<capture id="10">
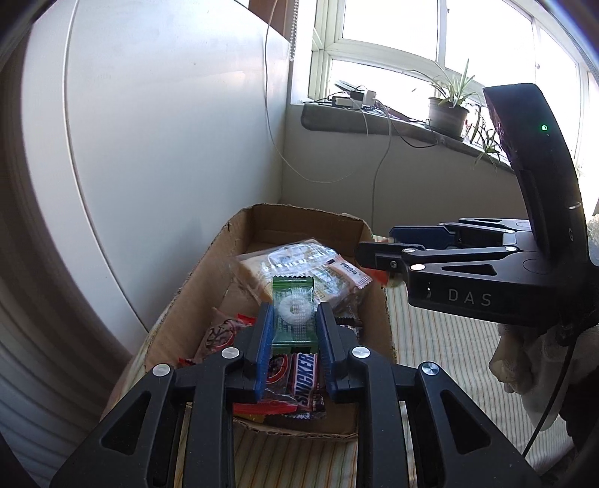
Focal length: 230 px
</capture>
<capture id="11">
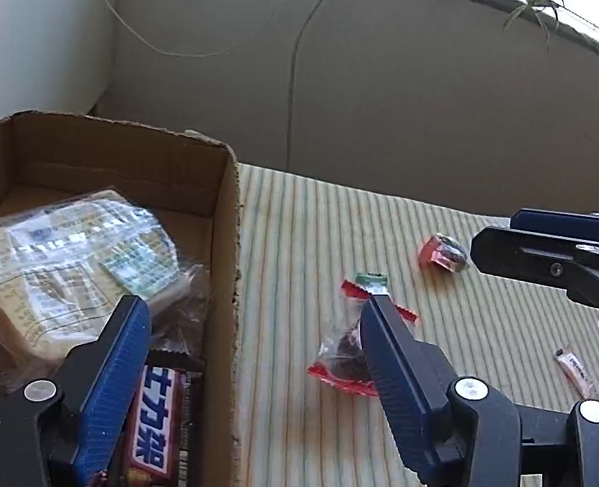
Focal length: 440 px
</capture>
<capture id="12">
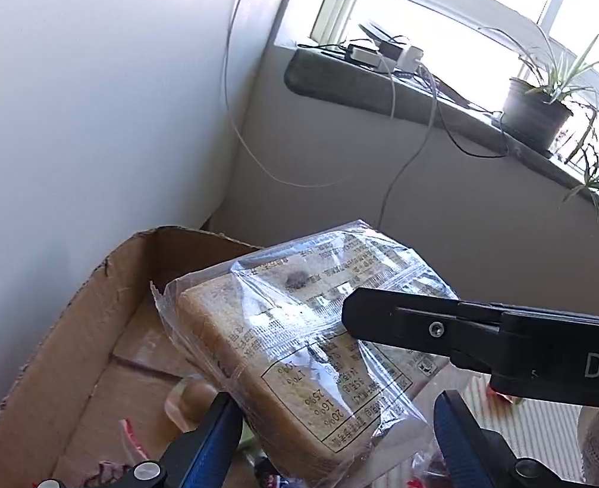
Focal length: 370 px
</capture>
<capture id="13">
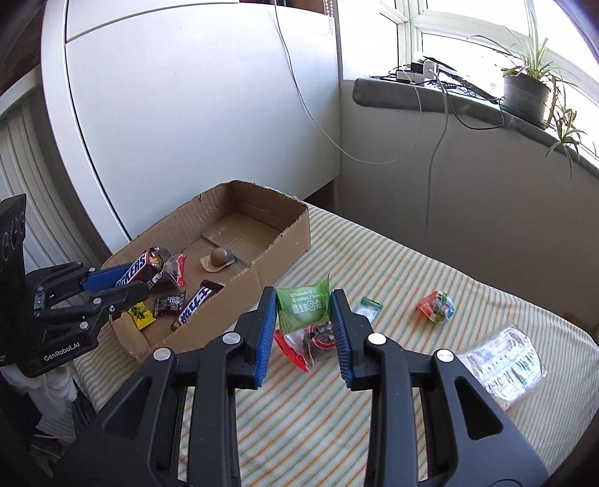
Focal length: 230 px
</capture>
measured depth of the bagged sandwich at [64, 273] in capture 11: 18.6 cm
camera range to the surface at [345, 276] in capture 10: 22.8 cm
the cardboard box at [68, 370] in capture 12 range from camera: 17.0 cm
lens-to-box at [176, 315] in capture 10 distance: 16.6 cm
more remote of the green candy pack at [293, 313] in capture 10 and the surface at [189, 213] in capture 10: the surface at [189, 213] in capture 10
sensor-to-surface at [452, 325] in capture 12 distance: 9.6 cm
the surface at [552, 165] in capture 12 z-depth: 56.4 cm
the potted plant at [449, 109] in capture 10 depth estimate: 48.5 cm
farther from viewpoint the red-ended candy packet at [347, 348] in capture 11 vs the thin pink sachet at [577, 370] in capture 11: the thin pink sachet
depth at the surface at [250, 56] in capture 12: 52.1 cm
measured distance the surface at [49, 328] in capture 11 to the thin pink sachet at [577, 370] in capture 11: 36.3 cm
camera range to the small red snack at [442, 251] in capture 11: 33.7 cm
